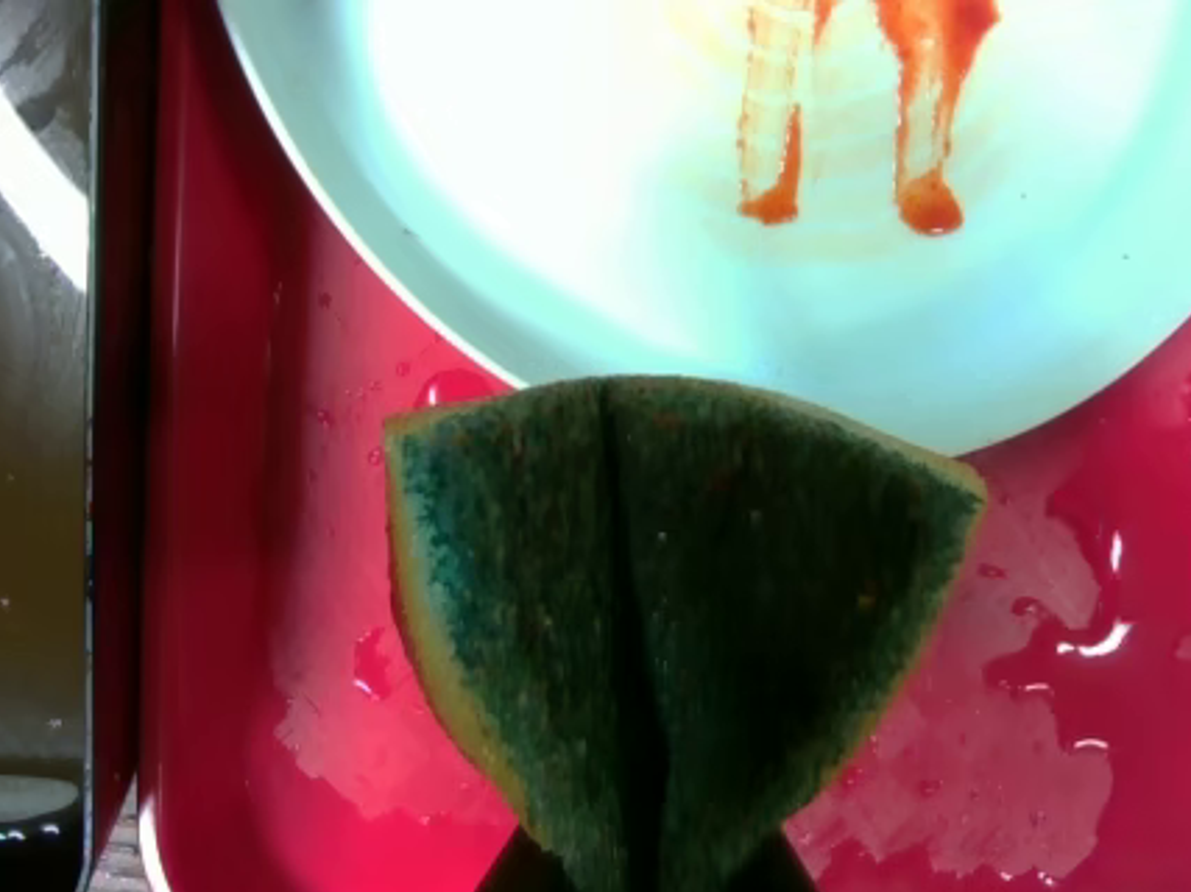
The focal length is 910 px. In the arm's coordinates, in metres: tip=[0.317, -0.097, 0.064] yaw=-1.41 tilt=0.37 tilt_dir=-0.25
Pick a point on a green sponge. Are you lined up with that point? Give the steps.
Green sponge: pixel (668, 614)
Spot straight below the gripper: (588, 643)
Gap right in the image: about -0.002 m
Gap up in the image: about 0.028 m
Image right, in the arm's axes = (cos(yaw), sin(yaw)) = (cos(-1.41), sin(-1.41)) = (0.160, -0.987)
Image up, in the arm's axes = (-sin(yaw), cos(yaw)) = (0.987, 0.160)
Move = gap right * image right + gap up * image up = -0.002 * (0.160, -0.987) + 0.028 * (0.987, 0.160) = (0.027, 0.006) m
Target = tip + move = (0.317, -0.097) + (0.027, 0.006) = (0.344, -0.091) m
Distance to move = sqrt(0.027^2 + 0.006^2) = 0.028 m
Lined up (within 0.02 m)? 0.028 >= 0.02, so no
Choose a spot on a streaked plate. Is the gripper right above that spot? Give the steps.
Streaked plate: pixel (793, 168)
Spot straight below the gripper: (588, 643)
Gap right in the image: about 0.036 m
Gap up in the image: about 0.083 m
Image right, in the arm's axes = (cos(yaw), sin(yaw)) = (cos(-1.41), sin(-1.41)) = (0.160, -0.987)
Image up, in the arm's axes = (-sin(yaw), cos(yaw)) = (0.987, 0.160)
Move = gap right * image right + gap up * image up = 0.036 * (0.160, -0.987) + 0.083 * (0.987, 0.160) = (0.088, -0.022) m
Target = tip + move = (0.317, -0.097) + (0.088, -0.022) = (0.405, -0.119) m
Distance to move = sqrt(0.088^2 + (-0.022)^2) = 0.091 m
Lined up (within 0.02 m)? 0.091 >= 0.02, so no
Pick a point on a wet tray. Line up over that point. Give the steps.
Wet tray: pixel (1156, 695)
Spot straight below the gripper: (588, 643)
Gap right in the image: about 0.114 m
Gap up in the image: about -0.014 m
Image right, in the arm's axes = (cos(yaw), sin(yaw)) = (cos(-1.41), sin(-1.41)) = (0.160, -0.987)
Image up, in the arm's axes = (-sin(yaw), cos(yaw)) = (0.987, 0.160)
Move = gap right * image right + gap up * image up = 0.114 * (0.160, -0.987) + (-0.014) * (0.987, 0.160) = (0.004, -0.115) m
Target = tip + move = (0.317, -0.097) + (0.004, -0.115) = (0.321, -0.212) m
Distance to move = sqrt(0.004^2 + (-0.115)^2) = 0.115 m
Lined up already (within 0.02 m)? 0.115 >= 0.02, so no
